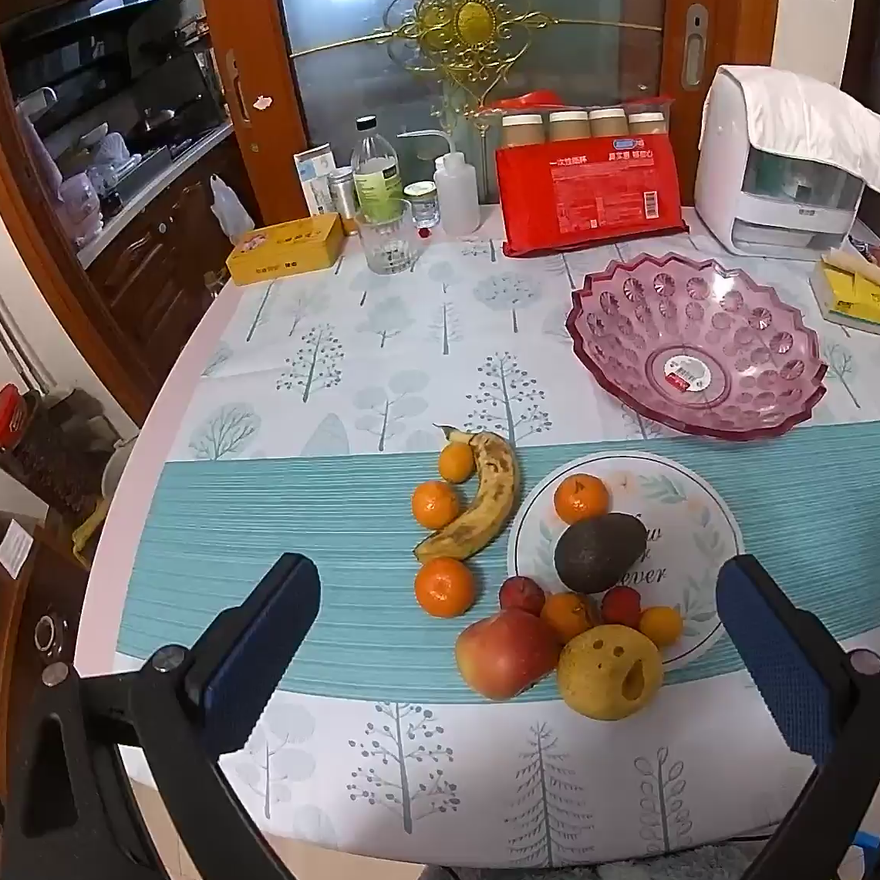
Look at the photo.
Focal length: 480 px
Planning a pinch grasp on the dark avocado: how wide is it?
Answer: ~7.2 cm
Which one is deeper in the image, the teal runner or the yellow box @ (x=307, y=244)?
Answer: the yellow box
